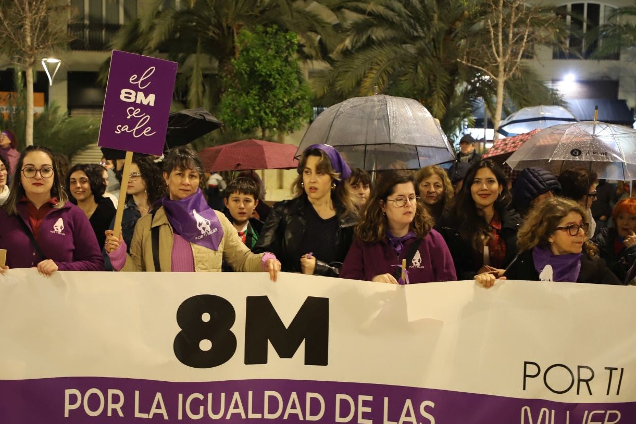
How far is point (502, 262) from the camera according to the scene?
5301 millimetres

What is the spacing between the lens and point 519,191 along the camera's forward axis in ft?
19.1

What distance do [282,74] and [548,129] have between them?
13438 millimetres

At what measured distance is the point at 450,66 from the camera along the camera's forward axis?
2299 centimetres

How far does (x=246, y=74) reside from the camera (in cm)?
2046

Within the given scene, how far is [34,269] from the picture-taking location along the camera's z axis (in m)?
4.08

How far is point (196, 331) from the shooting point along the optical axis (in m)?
4.13

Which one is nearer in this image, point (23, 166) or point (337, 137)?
point (23, 166)

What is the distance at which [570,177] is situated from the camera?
6.40 meters

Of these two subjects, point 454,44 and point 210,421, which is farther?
point 454,44

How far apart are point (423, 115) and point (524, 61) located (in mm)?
18506

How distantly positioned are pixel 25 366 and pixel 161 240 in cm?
94

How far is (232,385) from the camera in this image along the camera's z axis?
13.5ft

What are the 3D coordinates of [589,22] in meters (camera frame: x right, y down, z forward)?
(8.60, -6.03, 28.78)

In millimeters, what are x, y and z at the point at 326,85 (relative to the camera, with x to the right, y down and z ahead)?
(201, -3214, 22531)

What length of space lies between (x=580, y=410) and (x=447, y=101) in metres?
19.3

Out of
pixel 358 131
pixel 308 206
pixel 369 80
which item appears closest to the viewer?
pixel 308 206

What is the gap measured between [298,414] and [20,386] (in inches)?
52.1

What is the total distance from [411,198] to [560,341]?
38.8 inches

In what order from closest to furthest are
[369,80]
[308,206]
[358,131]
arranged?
[308,206] → [358,131] → [369,80]

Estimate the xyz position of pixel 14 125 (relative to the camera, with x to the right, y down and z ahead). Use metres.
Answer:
(-7.94, -2.27, 22.61)

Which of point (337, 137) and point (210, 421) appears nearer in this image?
point (210, 421)

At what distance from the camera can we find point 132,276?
414 centimetres
